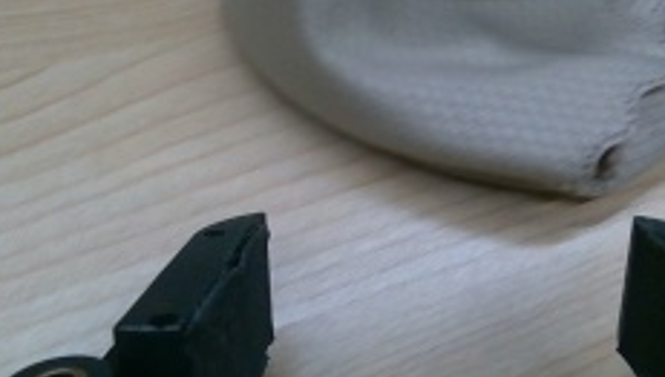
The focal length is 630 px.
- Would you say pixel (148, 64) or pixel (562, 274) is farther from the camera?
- Pixel (148, 64)
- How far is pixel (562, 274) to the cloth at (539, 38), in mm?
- Approx. 55 millimeters
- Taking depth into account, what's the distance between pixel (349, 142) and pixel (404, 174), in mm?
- Approx. 14 millimeters
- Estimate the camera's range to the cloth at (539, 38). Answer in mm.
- Approx. 140 millimeters
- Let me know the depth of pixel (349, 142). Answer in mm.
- Approx. 138 millimeters
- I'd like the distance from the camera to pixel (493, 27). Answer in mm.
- Approx. 139 millimeters
